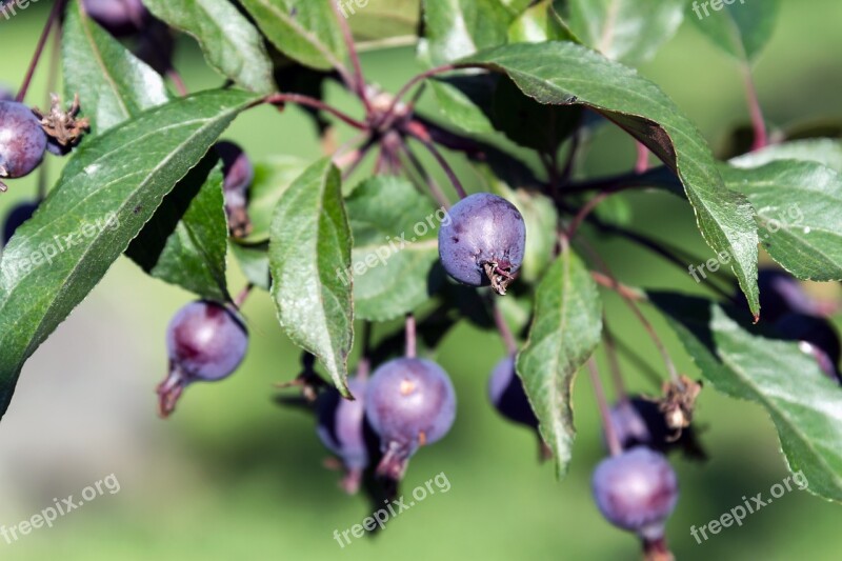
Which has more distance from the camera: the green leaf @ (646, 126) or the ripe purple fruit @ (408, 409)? The ripe purple fruit.
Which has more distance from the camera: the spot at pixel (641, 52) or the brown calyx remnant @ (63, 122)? The spot at pixel (641, 52).
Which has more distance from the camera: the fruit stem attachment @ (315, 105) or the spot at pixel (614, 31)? The spot at pixel (614, 31).
